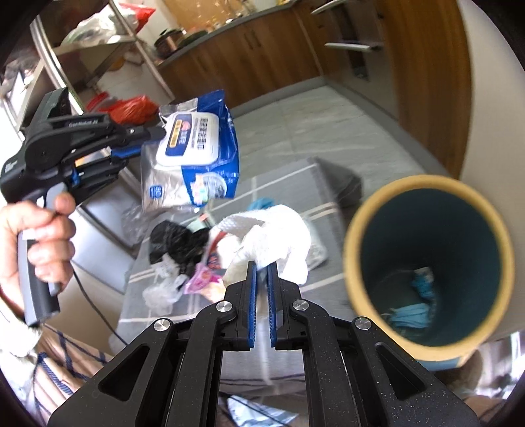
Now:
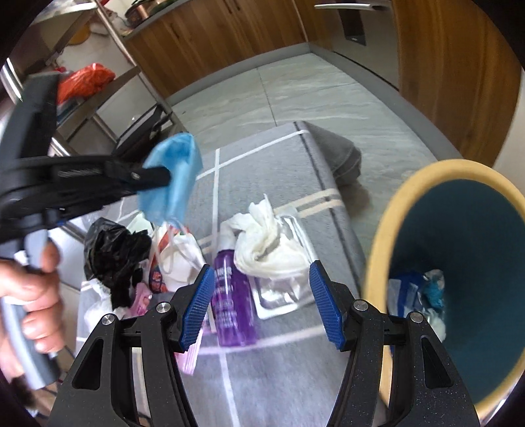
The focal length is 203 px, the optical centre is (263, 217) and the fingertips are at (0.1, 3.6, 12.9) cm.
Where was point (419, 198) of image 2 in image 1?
[383, 204]
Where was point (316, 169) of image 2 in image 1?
[321, 191]
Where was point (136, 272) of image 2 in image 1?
[197, 256]
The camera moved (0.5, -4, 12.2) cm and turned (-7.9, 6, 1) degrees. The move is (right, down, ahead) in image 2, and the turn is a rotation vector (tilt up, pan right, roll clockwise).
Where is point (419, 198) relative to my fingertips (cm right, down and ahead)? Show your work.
In image 1: (383, 204)
Lens distortion: too large to triangulate
Depth ≈ 14.1 cm
Right of the camera ≈ 14.1 cm
Down from the camera ≈ -1.7 cm
From the fingertips = (right, down, depth) - fingertips = (14.1, -1.7, 14.1) - (0.1, 3.6, 12.9) = (14.0, -5.3, 1.2) cm
Between the fingers? no
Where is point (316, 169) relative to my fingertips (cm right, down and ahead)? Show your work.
In image 1: (321, 191)
Lens distortion: too large to triangulate
Depth ≈ 22.5 cm
Right of the camera ≈ 6.1 cm
Down from the camera ≈ -5.5 cm
From the fingertips = (right, down, depth) - fingertips = (6.1, -5.5, 22.5) - (0.1, 3.6, 12.9) = (6.0, -9.1, 9.6) cm
Between the fingers? no
